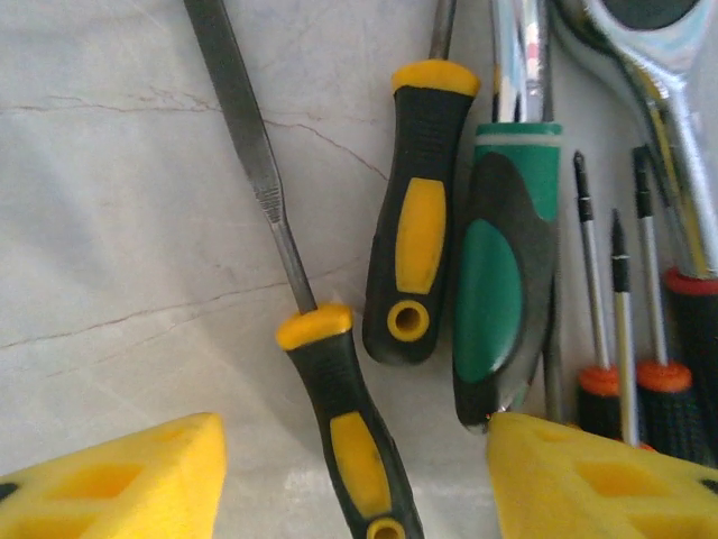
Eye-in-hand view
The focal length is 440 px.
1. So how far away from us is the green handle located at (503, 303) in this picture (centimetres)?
8.4 centimetres.
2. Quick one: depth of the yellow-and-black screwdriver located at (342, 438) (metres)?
0.091 metres.
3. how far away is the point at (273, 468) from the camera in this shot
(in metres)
0.107 metres.
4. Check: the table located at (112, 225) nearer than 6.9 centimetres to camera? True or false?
False.
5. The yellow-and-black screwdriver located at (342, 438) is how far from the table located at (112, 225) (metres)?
0.067 metres.
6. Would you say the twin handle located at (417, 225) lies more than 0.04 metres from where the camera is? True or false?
True.
